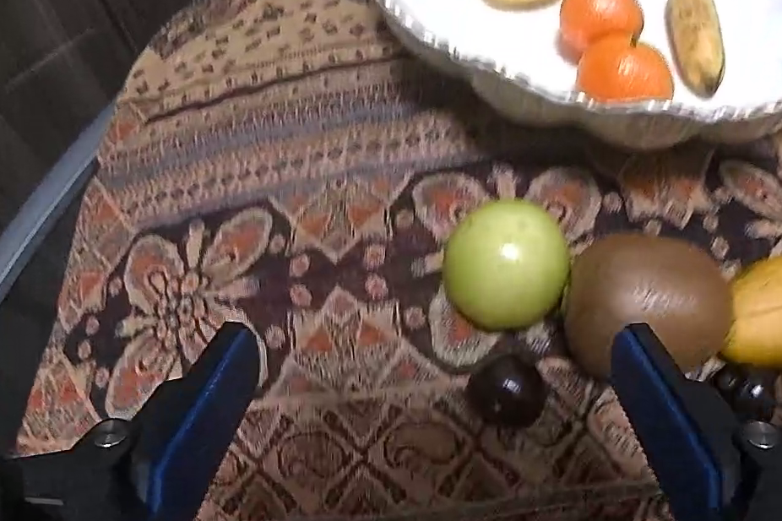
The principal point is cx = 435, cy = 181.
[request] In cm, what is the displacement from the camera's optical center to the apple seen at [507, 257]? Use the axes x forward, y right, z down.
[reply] (17.3, 2.5, 2.3)
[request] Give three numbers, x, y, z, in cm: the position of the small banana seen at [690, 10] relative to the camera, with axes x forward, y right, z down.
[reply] (25.3, 14.4, -10.1)
